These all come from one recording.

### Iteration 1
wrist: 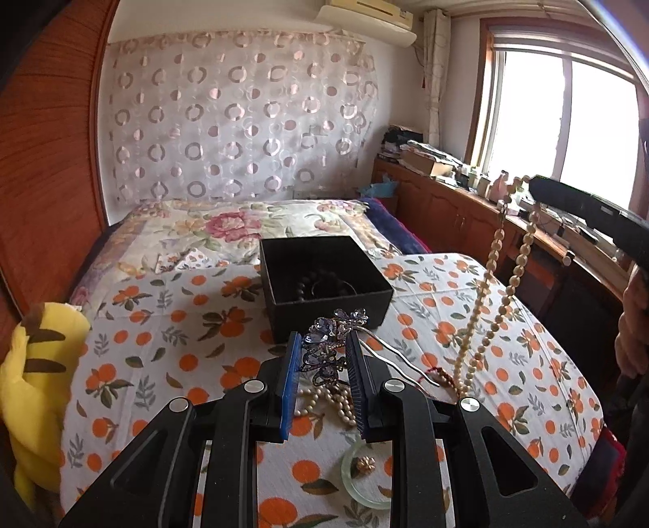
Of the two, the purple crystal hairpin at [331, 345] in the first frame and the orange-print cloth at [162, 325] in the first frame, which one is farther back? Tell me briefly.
Probably the orange-print cloth.

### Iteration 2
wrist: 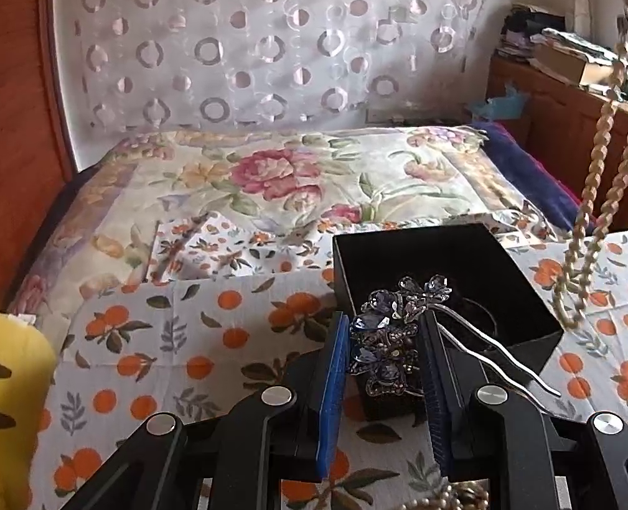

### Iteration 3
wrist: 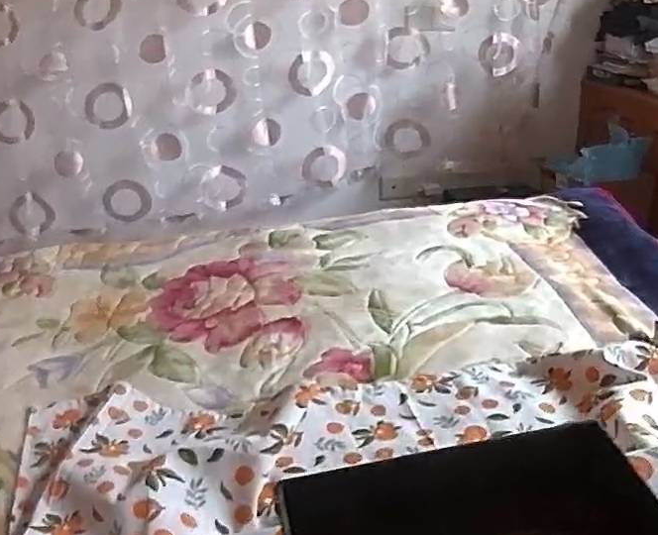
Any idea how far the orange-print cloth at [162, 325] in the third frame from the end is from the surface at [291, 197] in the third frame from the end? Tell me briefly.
My estimate is 2.032 m.
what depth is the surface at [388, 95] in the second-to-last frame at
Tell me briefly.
Its depth is about 1.977 m.
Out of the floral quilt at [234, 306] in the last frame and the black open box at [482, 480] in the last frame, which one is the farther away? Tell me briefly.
The floral quilt, I'd say.
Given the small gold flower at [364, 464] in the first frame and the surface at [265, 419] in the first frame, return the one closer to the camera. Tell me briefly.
The surface at [265, 419] in the first frame is in front.
